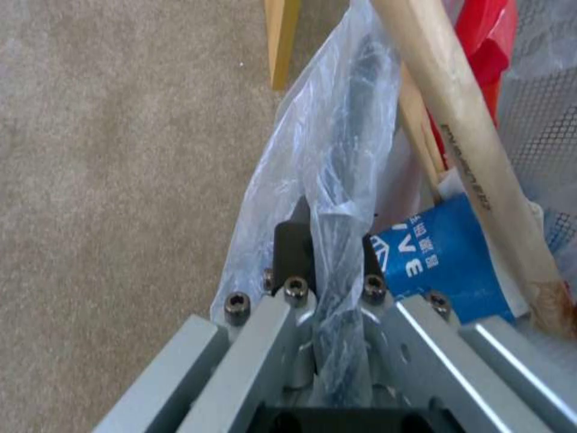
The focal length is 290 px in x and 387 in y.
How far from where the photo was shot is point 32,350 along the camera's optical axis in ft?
1.185

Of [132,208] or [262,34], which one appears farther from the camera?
[262,34]

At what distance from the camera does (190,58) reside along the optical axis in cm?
55.8

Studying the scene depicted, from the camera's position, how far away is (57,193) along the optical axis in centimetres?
42.8

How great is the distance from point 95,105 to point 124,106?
0.044m

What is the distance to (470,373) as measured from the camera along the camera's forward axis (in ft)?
0.216

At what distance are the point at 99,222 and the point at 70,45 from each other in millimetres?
281

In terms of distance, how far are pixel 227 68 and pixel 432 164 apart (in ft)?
1.635

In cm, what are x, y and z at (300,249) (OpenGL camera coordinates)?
(0.5, -0.8, -11.2)

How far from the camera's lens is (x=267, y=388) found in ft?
0.244

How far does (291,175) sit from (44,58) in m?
0.591

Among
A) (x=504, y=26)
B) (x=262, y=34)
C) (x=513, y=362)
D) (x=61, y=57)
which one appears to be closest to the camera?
(x=513, y=362)

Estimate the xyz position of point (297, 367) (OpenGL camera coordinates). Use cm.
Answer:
(0.3, -3.5, -9.4)

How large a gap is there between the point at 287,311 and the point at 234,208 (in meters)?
0.395

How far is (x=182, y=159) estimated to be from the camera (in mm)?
483

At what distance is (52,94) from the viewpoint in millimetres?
481

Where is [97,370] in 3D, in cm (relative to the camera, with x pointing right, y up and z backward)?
(-24.0, -14.2, -36.6)

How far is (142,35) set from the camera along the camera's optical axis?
557 millimetres

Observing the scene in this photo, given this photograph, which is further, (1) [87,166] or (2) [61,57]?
(2) [61,57]

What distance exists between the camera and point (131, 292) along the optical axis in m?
0.404

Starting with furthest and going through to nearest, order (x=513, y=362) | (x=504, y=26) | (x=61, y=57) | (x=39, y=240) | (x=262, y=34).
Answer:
(x=262, y=34) → (x=61, y=57) → (x=39, y=240) → (x=504, y=26) → (x=513, y=362)

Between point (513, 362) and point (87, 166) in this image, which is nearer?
point (513, 362)
